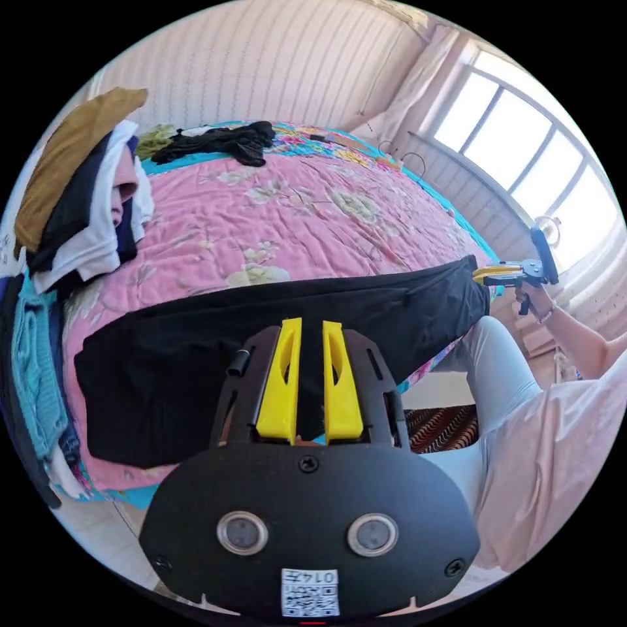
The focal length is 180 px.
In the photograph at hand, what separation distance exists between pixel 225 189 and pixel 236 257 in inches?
12.31

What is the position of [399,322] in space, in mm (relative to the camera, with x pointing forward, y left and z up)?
(358, -174, -6)

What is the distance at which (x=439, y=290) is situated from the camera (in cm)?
45.2

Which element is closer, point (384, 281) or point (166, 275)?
point (166, 275)

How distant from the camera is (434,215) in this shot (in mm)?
757

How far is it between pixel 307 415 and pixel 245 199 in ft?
1.76

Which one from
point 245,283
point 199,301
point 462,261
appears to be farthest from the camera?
point 462,261

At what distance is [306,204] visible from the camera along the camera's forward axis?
491mm

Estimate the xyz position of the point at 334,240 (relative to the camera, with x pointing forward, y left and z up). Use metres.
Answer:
(0.435, -0.048, 0.199)

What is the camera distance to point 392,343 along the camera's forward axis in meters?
0.33

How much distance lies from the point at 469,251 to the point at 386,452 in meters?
1.08

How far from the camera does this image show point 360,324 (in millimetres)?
329

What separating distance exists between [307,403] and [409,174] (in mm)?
1702

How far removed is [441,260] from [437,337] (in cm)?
31.7

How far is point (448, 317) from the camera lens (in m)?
0.43

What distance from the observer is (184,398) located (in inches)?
8.04

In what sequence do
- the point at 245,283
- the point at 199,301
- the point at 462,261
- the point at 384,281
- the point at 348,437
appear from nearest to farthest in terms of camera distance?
the point at 348,437 < the point at 199,301 < the point at 245,283 < the point at 384,281 < the point at 462,261

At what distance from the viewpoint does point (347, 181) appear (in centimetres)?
63.2

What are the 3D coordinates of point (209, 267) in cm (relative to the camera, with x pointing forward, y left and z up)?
(29.6, 19.3, 9.6)

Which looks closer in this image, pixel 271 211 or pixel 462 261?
pixel 271 211

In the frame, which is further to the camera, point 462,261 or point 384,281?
point 462,261

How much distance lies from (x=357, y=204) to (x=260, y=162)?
1.333 ft

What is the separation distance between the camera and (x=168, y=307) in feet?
0.72
